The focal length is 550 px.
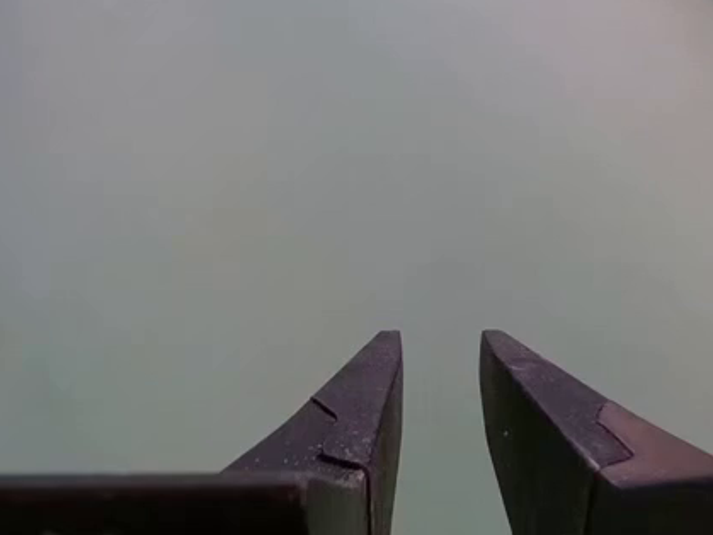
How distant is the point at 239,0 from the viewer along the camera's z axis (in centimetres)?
27.9

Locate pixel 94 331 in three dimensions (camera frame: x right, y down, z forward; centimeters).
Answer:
(-10.6, 2.6, 23.3)

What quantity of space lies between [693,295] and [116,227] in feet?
0.777

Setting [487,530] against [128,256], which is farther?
[128,256]

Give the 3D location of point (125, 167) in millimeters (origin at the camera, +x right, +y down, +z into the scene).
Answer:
(-103, -45, 256)

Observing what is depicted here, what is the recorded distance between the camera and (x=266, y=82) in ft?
0.853

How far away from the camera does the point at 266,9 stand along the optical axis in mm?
275

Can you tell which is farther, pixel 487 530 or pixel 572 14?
pixel 572 14

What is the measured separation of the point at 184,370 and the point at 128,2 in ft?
0.634

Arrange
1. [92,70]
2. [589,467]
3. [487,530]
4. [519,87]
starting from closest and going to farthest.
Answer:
[589,467]
[487,530]
[519,87]
[92,70]

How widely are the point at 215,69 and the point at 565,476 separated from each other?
0.252 meters

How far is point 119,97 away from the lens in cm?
27.0

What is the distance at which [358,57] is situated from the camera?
257 millimetres

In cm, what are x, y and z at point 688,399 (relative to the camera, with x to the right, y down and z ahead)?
(11.9, 4.7, 18.8)

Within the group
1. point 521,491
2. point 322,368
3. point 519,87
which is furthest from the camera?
point 519,87

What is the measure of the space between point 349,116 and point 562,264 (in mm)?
112

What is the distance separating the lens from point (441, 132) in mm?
238

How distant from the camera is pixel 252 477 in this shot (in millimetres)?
37

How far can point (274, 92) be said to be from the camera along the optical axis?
25.7 centimetres

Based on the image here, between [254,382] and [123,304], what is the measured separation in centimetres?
6.6

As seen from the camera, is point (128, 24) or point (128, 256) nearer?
point (128, 256)

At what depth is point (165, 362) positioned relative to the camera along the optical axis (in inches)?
8.80

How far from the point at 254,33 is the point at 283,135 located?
6.0 centimetres
